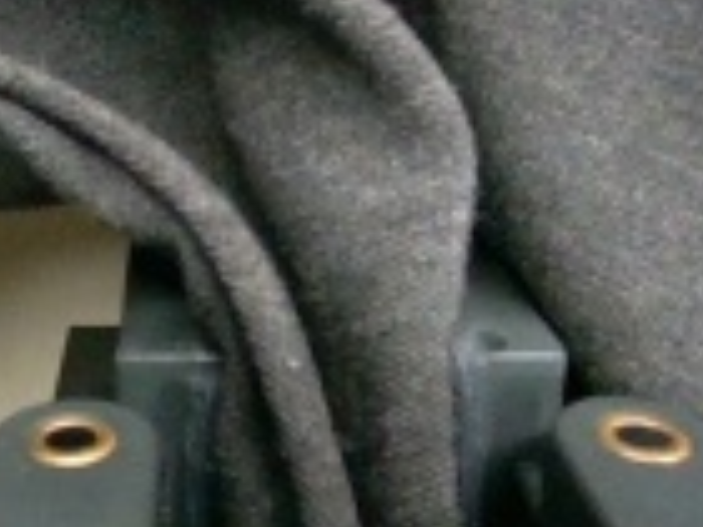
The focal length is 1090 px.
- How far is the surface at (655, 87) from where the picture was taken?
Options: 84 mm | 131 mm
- 84 mm
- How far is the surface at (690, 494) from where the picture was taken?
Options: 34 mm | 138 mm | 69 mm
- 69 mm
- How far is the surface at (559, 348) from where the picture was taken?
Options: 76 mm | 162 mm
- 76 mm
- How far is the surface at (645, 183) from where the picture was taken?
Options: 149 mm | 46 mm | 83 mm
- 83 mm
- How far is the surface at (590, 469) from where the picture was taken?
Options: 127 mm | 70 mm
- 70 mm
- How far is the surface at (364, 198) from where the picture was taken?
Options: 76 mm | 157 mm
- 76 mm
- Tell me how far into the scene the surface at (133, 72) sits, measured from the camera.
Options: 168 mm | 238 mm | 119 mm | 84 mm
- 84 mm
